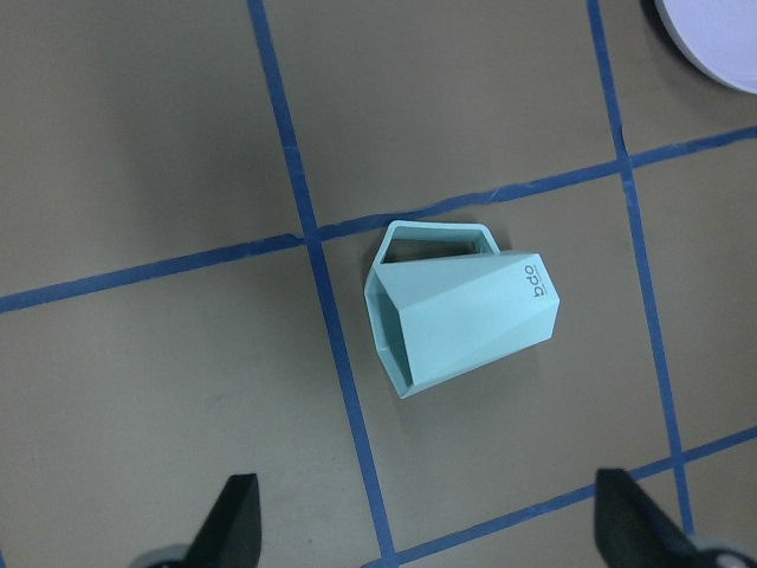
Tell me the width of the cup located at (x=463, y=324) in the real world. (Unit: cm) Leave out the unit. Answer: 12.0
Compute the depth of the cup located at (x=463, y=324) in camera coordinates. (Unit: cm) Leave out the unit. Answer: 31.6
